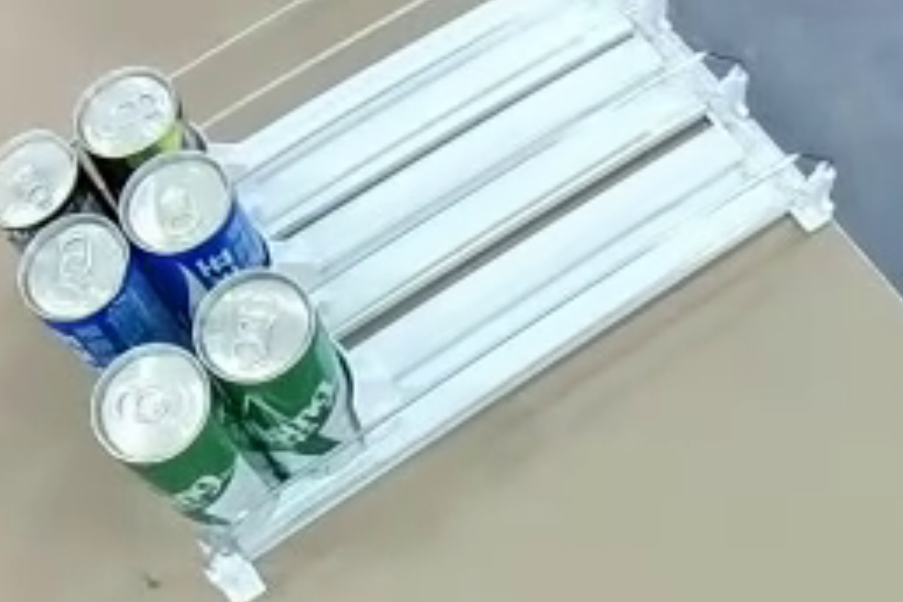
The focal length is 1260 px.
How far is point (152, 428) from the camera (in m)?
0.491
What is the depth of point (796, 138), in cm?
172.4
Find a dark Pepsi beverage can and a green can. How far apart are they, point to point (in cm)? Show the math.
Dark Pepsi beverage can: pixel (187, 225), depth ≈ 52.1 cm
Green can: pixel (267, 348), depth ≈ 50.4 cm
Offset in the image plane ≈ 6.9 cm
Depth offset = 52.1 - 50.4 = 1.7 cm
Straight-line distance = √(offset in the image plane² + depth offset²) = √(6.9² + 1.7²) = 7.1 cm
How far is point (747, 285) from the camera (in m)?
0.672
